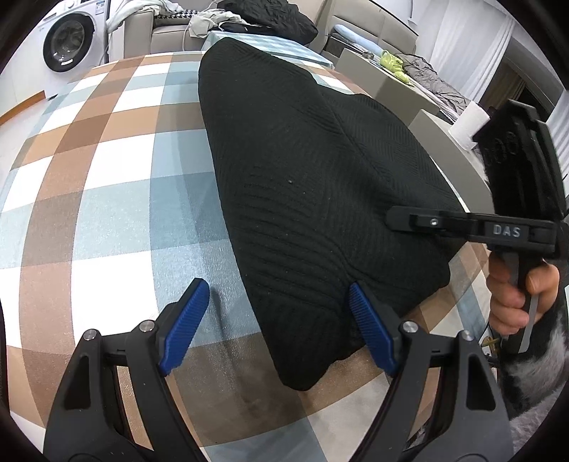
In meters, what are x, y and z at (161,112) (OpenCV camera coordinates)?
(-0.150, -0.142, 0.226)

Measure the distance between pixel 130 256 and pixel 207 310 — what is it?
6.8 centimetres

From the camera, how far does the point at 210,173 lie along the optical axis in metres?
0.191

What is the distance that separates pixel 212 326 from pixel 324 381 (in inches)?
3.39

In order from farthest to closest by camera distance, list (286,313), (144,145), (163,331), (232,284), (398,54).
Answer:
(398,54) > (144,145) > (232,284) > (286,313) > (163,331)

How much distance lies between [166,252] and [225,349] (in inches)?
3.08

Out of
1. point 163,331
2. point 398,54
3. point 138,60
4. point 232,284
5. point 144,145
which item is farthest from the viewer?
point 398,54

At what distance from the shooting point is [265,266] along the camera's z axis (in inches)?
4.77

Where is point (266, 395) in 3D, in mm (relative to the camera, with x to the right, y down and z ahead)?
(-8, 110, 106)

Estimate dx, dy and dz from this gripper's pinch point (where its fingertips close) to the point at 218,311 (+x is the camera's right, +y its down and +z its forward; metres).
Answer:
(-0.039, 0.023, 0.000)

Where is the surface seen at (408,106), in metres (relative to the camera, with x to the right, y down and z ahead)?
(0.652, -0.580, 0.843)

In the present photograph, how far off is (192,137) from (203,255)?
13.9 cm

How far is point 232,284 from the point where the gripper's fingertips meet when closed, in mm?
35

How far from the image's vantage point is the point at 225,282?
143mm

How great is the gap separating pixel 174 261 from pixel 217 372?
8.0 cm

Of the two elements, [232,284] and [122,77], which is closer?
[232,284]

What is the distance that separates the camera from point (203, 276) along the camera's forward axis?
0.141m

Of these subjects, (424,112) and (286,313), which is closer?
(286,313)

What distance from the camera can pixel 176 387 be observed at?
0.305 feet

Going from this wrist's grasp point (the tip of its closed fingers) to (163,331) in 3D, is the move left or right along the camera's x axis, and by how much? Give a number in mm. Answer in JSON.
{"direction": "left", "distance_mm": 47}

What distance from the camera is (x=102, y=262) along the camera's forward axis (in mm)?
118

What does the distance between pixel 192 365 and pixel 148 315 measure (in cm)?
4.3

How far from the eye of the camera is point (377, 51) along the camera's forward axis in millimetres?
1888

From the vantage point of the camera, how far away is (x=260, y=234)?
129mm

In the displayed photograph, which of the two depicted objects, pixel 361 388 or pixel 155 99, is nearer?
pixel 361 388

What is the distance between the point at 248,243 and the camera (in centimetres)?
12.8

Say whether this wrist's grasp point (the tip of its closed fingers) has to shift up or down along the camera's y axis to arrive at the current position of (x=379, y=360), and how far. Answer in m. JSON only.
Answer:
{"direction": "down", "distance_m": 0.020}
